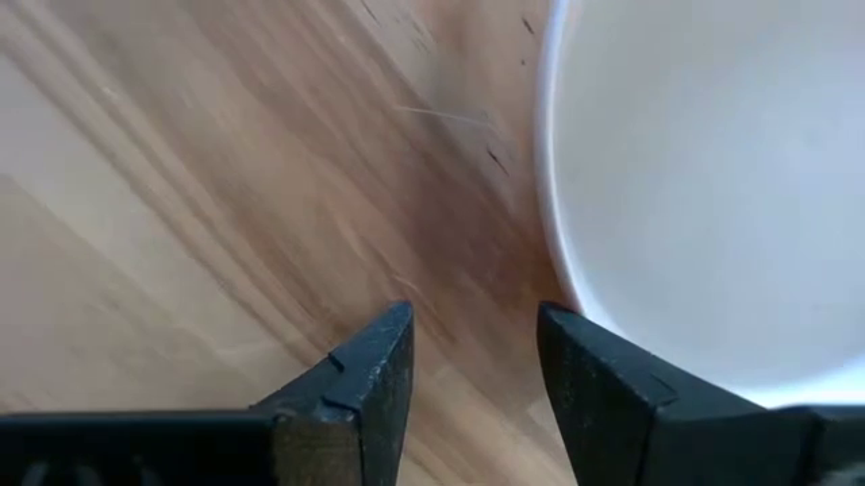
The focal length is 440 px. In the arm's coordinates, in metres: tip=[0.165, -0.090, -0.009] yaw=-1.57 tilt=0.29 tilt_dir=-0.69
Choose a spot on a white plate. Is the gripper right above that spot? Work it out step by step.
White plate: at (703, 189)
Where the gripper would land: (472, 307)
Error right in the picture ~ 0.064 m
Error up in the picture ~ 0.032 m
Picture right, in the arm's axes = (cos(yaw), sin(yaw)) = (cos(-1.57), sin(-1.57)) = (0.001, -1.000)
Picture up, in the arm's axes = (-sin(yaw), cos(yaw)) = (1.000, 0.001)
Move = error right * picture right + error up * picture up = 0.064 * (0.001, -1.000) + 0.032 * (1.000, 0.001) = (0.032, -0.064) m
New position = tip + move = (0.165, -0.090) + (0.032, -0.064) = (0.197, -0.154) m
Length of the move = sqrt(0.032**2 + (-0.064)**2) = 0.072 m
Lined up (within 0.02 m)? 0.072 >= 0.02, so no
